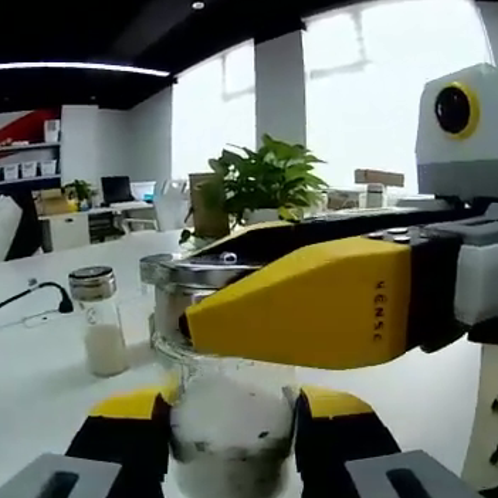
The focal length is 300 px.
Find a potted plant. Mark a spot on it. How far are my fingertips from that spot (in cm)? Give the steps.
Where the fingertips would meet: pixel (227, 373), depth ≈ 12.4 cm
Potted plant: pixel (267, 183), depth ≈ 85.7 cm
Forward = object depth − fingertip depth = 85.7 − 12.4 = 73.3 cm
Right of the fingertips ≈ 10.2 cm
Down from the fingertips ≈ -27.1 cm
Distance = √(forward² + right² + down²) = √(73.3² + 10.2² + (-27.1)²) = 78.8 cm
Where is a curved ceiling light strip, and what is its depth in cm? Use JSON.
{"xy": [27, 65], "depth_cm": 223.5}
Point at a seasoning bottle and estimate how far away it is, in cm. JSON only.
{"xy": [92, 285], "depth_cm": 28.6}
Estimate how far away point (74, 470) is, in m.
0.050
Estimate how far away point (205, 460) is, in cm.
8.0
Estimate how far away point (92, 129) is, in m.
4.468
